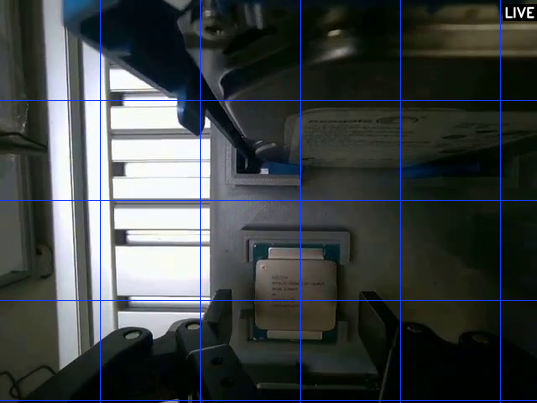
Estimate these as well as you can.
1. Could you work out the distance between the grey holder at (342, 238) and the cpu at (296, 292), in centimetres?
3.7 cm
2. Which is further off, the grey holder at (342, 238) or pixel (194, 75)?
The grey holder at (342, 238)
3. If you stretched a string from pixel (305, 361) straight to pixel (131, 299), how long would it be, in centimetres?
10.9 cm
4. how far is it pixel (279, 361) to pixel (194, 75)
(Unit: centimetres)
17.3 cm
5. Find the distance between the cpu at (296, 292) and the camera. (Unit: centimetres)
17.1 cm
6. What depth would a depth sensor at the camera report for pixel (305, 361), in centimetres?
18.6 cm
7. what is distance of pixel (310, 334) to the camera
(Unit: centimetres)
17.3 cm
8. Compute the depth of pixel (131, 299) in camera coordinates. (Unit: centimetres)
19.8 cm
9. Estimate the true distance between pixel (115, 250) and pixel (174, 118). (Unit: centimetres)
8.5 cm
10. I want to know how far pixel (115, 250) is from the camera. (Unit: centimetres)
19.5 cm
